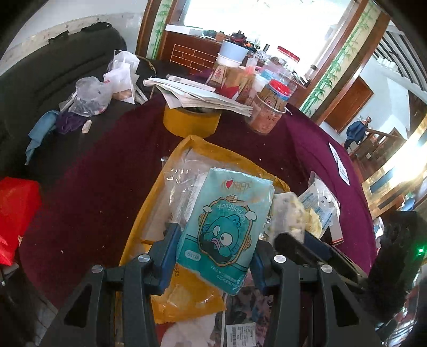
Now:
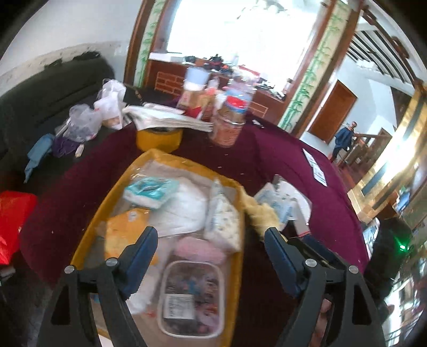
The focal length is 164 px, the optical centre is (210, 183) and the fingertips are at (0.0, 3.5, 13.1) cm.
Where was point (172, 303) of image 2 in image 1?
[234, 334]
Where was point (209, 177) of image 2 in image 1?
[256, 173]
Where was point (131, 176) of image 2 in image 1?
[170, 168]
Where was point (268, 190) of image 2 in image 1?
[311, 193]
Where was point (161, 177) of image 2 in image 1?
[205, 171]
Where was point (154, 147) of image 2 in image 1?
[192, 131]
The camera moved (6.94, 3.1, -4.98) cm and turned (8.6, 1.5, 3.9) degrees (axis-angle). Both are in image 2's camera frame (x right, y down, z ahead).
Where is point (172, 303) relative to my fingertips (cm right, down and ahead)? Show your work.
In image 1: (234, 334)
Lens distortion: too large to triangulate
Estimated depth ≈ 13.1 cm
Right of the camera ≈ -3.9 cm
Down from the camera ≈ 12.2 cm
From the fingertips = (right, down, depth) - fingertips = (-3.9, 12.2, 13.1) - (0.0, 3.5, 13.1) = (-3.9, 8.7, 0.0) cm
Between the fingers? no
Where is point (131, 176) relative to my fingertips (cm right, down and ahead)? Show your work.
In image 1: (170, 168)
Lens distortion: too large to triangulate
Estimated depth ≈ 23.0 cm
Right of the camera ≈ -12.1 cm
Down from the camera ≈ -1.2 cm
From the fingertips = (right, down, depth) - fingertips = (-12.1, -1.2, 23.0) - (0.0, 3.5, 13.1) = (-12.1, -4.7, 9.9) cm
Between the fingers? no
